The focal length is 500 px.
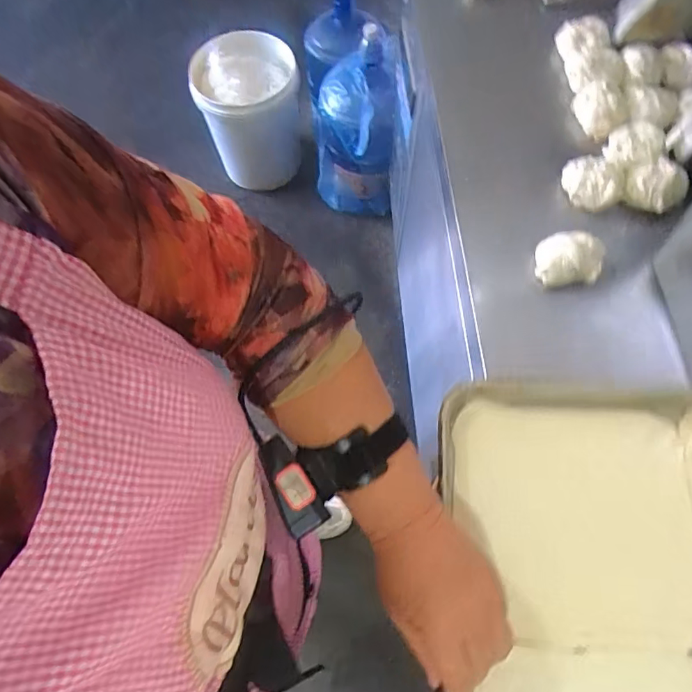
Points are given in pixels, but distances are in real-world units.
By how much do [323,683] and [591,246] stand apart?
1.10 m

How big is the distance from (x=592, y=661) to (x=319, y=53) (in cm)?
156.7

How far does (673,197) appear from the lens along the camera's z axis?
65.6cm

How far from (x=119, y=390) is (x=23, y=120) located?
0.401 ft

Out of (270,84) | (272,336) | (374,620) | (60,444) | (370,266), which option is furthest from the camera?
(370,266)

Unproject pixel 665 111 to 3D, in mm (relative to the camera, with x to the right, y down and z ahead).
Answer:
(459, -337, 727)

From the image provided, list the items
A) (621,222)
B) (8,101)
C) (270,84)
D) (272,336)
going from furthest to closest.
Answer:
(270,84) > (621,222) > (272,336) > (8,101)

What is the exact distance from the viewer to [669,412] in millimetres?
427

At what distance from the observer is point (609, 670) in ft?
1.19

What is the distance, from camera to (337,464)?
1.139ft

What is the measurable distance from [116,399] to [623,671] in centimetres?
39.9

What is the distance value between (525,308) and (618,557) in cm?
109.3

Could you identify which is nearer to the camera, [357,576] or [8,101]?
[8,101]

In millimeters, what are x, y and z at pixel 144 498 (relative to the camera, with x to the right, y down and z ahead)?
(-85, 65, 209)

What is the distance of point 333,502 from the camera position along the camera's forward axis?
123.7 centimetres

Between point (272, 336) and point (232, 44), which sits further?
point (232, 44)

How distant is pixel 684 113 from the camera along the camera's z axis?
27.85 inches

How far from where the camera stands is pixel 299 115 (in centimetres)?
151.9

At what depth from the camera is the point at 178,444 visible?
232 millimetres

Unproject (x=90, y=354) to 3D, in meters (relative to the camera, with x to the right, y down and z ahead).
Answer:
(-0.105, 0.003, 0.202)

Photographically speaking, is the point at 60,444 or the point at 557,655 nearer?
the point at 60,444

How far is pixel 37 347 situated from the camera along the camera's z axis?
0.604 ft

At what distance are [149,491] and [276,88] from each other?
4.654 feet
